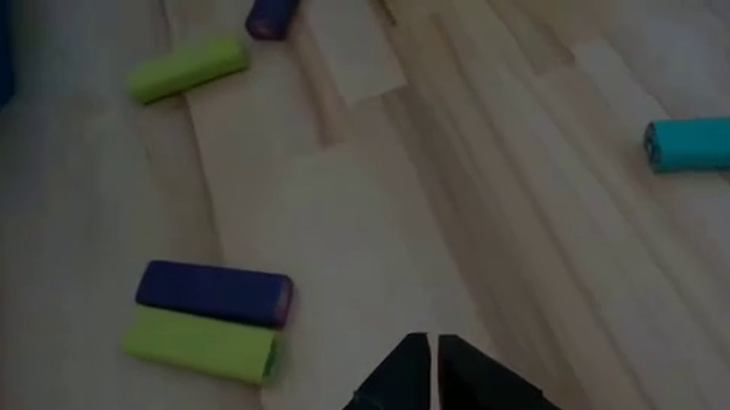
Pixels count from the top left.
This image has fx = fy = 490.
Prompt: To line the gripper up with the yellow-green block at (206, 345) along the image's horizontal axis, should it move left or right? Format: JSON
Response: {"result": "left"}

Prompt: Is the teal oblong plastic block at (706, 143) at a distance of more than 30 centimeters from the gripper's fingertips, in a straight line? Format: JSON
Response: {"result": false}

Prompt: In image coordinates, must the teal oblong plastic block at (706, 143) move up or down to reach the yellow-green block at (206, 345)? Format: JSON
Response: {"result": "down"}

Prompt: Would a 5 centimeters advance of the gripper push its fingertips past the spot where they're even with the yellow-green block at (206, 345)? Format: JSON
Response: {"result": false}

